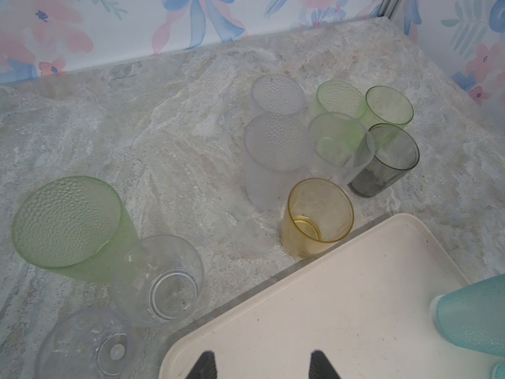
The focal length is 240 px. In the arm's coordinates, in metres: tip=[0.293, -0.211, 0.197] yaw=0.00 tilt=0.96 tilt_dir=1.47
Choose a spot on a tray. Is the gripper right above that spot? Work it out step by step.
Tray: at (349, 307)
Going straight down, the gripper lands at: (239, 363)
Gap right in the image ≈ 0.132 m
Gap up in the image ≈ 0.054 m
Image right, in the arm's axes = (cos(yaw), sin(yaw)) = (cos(0.00), sin(0.00)) = (1.000, 0.000)
Image up, in the arm's axes = (-sin(yaw), cos(yaw)) = (0.000, 1.000)
Move = gap right * image right + gap up * image up = 0.132 * (1.000, 0.000) + 0.054 * (0.000, 1.000) = (0.132, 0.054) m
Goal = tip + move = (0.293, -0.211) + (0.132, 0.054) = (0.425, -0.157) m
Length of the move = sqrt(0.132^2 + 0.054^2) = 0.143 m
Lined up (within 0.02 m)? 0.143 >= 0.02, so no
